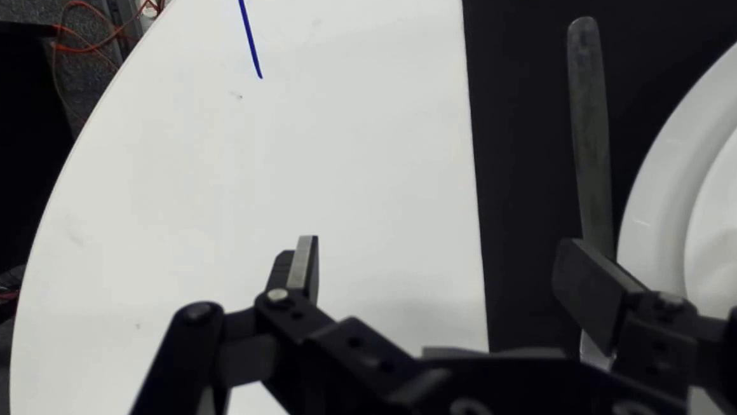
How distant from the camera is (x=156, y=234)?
26.9 cm

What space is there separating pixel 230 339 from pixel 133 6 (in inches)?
44.58

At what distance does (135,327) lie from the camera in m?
0.300

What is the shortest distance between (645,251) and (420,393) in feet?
0.548

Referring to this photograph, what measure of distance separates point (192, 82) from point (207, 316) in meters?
0.166

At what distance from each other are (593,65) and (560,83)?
15 millimetres

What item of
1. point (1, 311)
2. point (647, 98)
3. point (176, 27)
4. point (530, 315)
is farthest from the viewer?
point (1, 311)

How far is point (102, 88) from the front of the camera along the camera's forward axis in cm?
103.8

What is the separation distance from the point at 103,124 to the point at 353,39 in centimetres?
15.7

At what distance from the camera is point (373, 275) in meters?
0.253

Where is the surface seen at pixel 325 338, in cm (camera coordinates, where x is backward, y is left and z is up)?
(-9.3, 0.9, -2.8)

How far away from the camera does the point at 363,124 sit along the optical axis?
223 millimetres

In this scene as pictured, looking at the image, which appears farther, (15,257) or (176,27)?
(15,257)

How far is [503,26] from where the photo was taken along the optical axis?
7.72 inches

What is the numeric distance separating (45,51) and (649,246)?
1277 millimetres

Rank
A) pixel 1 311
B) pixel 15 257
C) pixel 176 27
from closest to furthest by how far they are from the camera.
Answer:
pixel 176 27 → pixel 15 257 → pixel 1 311

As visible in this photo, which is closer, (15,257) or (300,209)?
(300,209)

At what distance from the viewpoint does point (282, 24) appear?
21.2cm

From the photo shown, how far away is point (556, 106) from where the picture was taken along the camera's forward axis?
0.670 ft

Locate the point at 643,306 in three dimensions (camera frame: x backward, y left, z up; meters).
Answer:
(-0.116, -0.071, -0.026)

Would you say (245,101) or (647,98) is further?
(245,101)

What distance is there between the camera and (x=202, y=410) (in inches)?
3.10

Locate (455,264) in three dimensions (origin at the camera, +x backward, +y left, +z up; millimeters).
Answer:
(-241, -47, -31)
